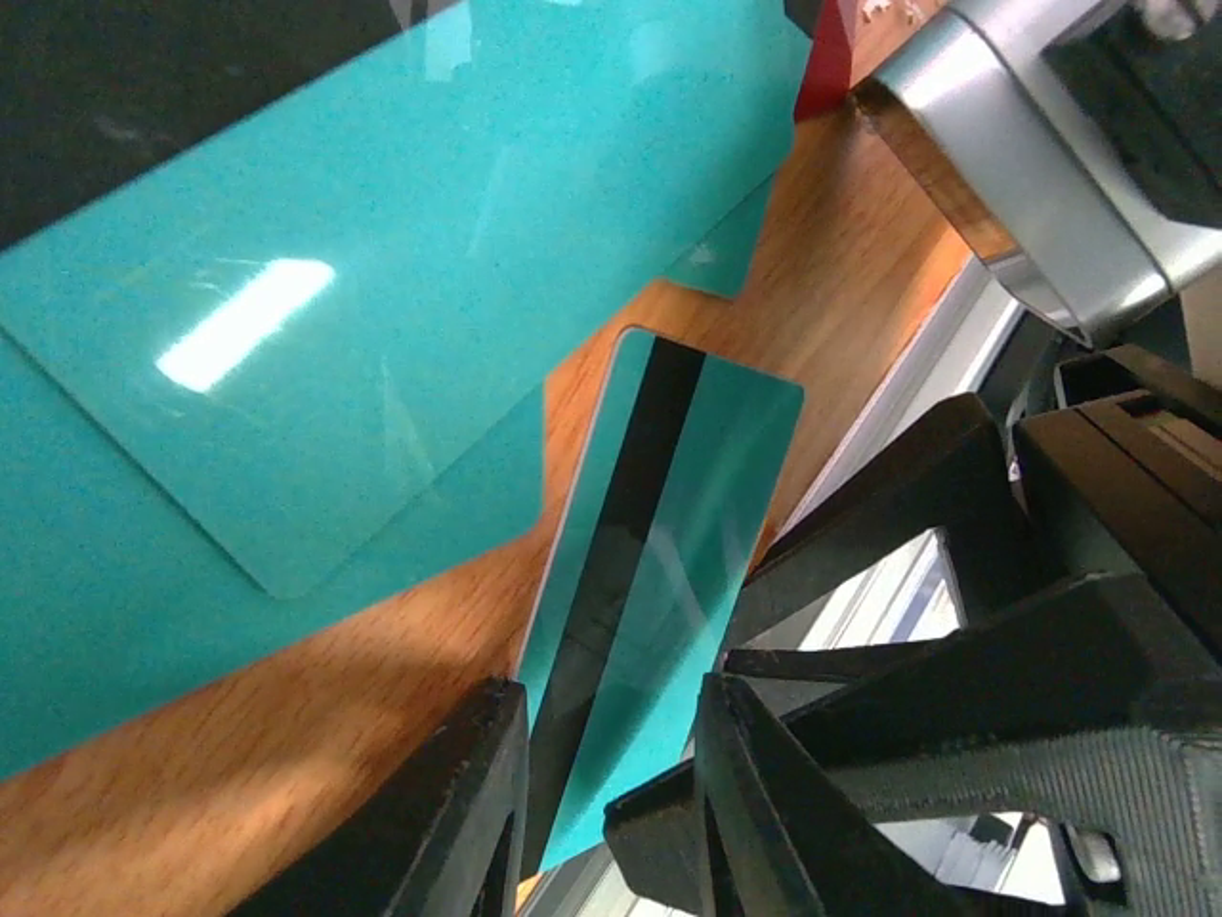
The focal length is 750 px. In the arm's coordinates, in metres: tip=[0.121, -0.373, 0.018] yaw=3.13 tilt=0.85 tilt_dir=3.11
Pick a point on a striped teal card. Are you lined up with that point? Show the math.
Striped teal card: at (659, 554)
Going straight down, the gripper lands at: (552, 678)
Error right in the image ≈ 0.022 m
Error up in the image ≈ 0.009 m
Image right, in the arm's axes = (cos(yaw), sin(yaw)) = (cos(3.13), sin(3.13)) = (-1.000, 0.012)
Image up, in the arm's axes = (-sin(yaw), cos(yaw)) = (-0.012, -1.000)
Move = error right × image right + error up × image up = 0.022 × (-1.000, 0.012) + 0.009 × (-0.012, -1.000) = (-0.022, -0.009) m
Target = tip + move = (0.121, -0.373) + (-0.022, -0.009) = (0.099, -0.382) m
Length of the move = √((-0.022)² + (-0.009)²) = 0.024 m
Lined up (within 0.02 m)? 0.024 ≥ 0.02, so no
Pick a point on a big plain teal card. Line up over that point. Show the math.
Big plain teal card: at (422, 249)
Going straight down, the gripper lands at: (552, 678)
Error right in the image ≈ -0.014 m
Error up in the image ≈ 0.060 m
Image right, in the arm's axes = (cos(yaw), sin(yaw)) = (cos(3.13), sin(3.13)) = (-1.000, 0.012)
Image up, in the arm's axes = (-sin(yaw), cos(yaw)) = (-0.012, -1.000)
Move = error right × image right + error up × image up = -0.014 × (-1.000, 0.012) + 0.060 × (-0.012, -1.000) = (0.013, -0.060) m
Target = tip + move = (0.121, -0.373) + (0.013, -0.060) = (0.134, -0.433) m
Length of the move = √(0.013² + (-0.060)²) = 0.061 m
Already lined up (within 0.02 m)? 0.061 ≥ 0.02, so no
